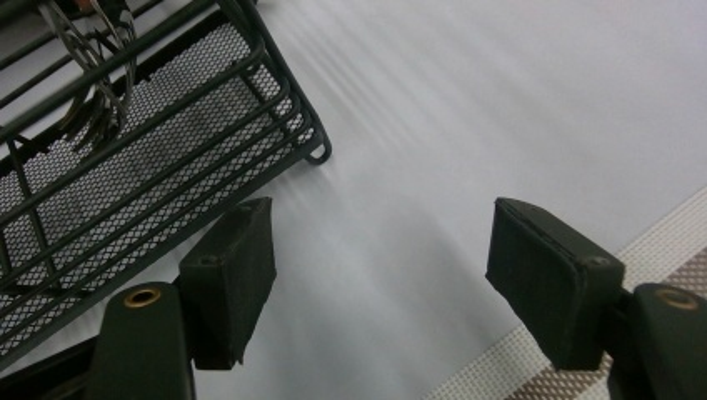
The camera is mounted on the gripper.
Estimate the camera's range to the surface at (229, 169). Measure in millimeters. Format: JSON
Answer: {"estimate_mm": 161}
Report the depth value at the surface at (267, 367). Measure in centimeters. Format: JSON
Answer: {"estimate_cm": 13.4}
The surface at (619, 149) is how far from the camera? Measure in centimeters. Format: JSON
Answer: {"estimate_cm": 13.8}
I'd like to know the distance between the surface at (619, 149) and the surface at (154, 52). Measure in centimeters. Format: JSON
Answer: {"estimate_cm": 22.5}
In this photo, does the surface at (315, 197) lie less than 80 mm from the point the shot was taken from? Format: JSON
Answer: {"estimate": false}
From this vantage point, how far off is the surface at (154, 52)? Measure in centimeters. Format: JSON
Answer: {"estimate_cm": 19.4}
